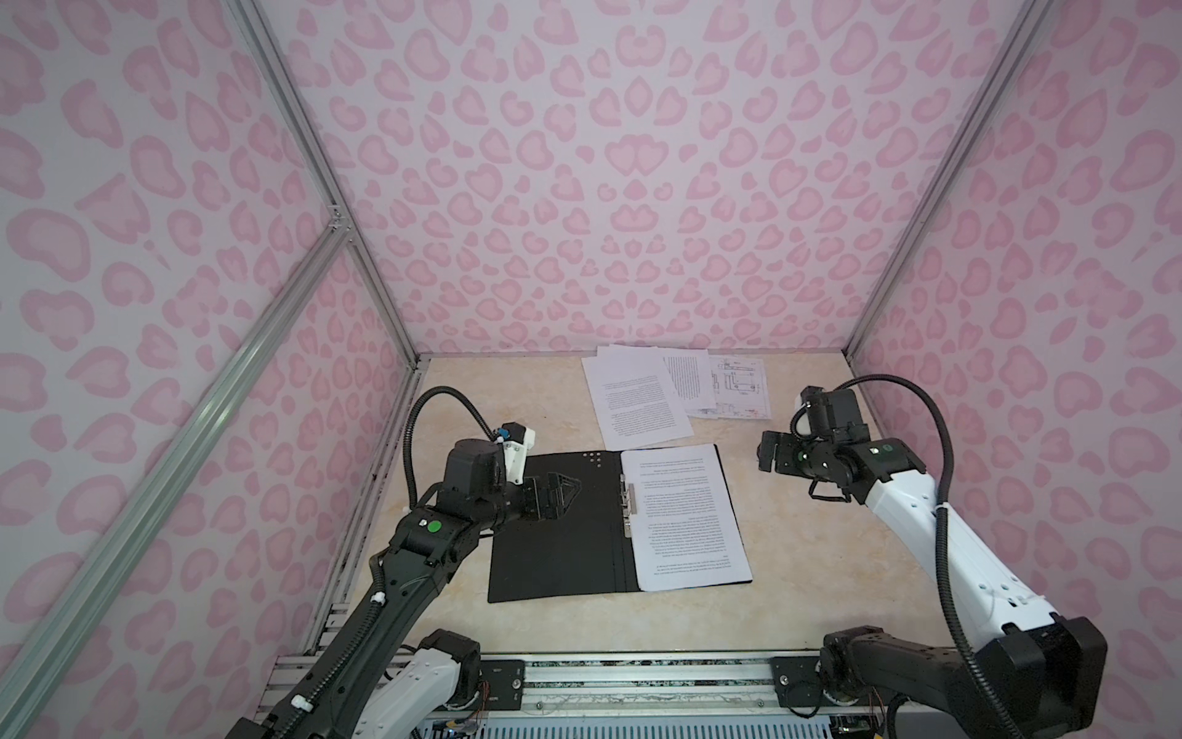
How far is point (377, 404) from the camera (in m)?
1.13
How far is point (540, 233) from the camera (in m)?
1.00
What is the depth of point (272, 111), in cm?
77.5
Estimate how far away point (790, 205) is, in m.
0.96
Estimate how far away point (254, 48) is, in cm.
71.9
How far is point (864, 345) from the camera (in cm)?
121.5
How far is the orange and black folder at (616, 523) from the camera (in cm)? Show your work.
Edges: (612, 449), (620, 597)
Actual size ≈ 30.7 cm
Size in the image = √((620 - 612)² + (597 - 449)²) = 148 px
Focal length ≈ 460 px
Depth = focal length × actual size / size in the image = 460 × 30.7 / 148 = 95.4 cm
